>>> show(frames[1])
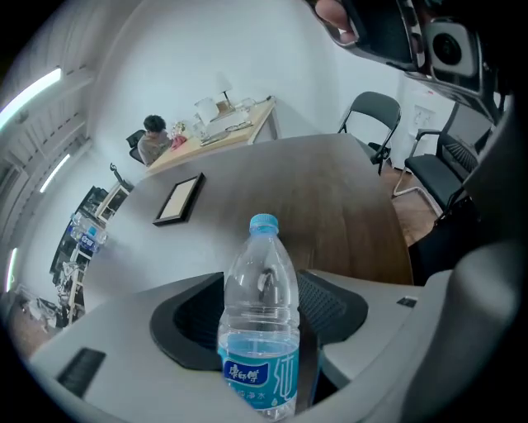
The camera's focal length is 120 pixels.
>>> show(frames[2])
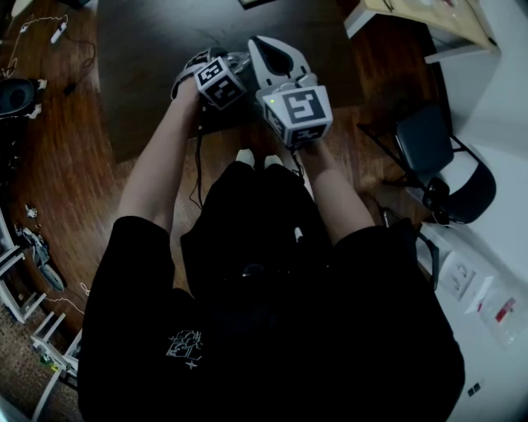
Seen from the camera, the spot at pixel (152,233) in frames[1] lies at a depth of 9.5 inches.
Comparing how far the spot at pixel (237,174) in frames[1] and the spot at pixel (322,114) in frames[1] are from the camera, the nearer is the spot at pixel (237,174) in frames[1].
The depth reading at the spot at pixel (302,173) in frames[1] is 8.6 inches.
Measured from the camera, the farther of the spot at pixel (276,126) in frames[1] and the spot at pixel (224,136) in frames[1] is the spot at pixel (276,126) in frames[1].
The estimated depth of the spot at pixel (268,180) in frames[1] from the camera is 9.0 inches.
